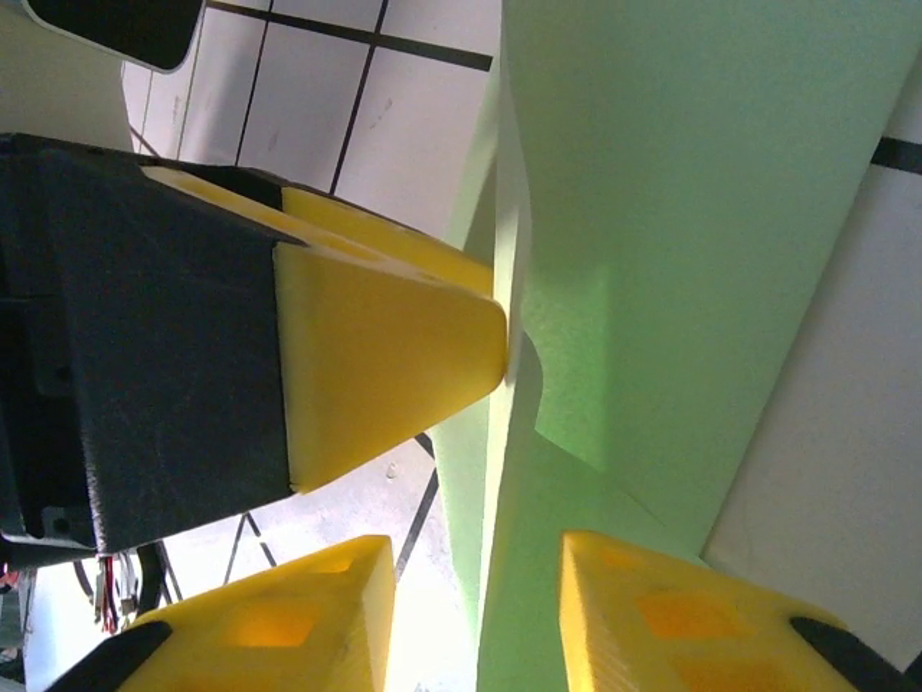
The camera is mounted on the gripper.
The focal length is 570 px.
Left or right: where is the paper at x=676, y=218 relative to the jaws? From what I can see, right.
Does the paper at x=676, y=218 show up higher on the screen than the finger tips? Yes.
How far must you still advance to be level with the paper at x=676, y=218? 4.2 centimeters ahead.
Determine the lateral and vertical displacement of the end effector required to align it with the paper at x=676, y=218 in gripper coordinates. The gripper should go 3.9 centimeters right and 4.7 centimeters up.
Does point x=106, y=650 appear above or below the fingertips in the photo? Point x=106, y=650 appears below the fingertips in the photo.
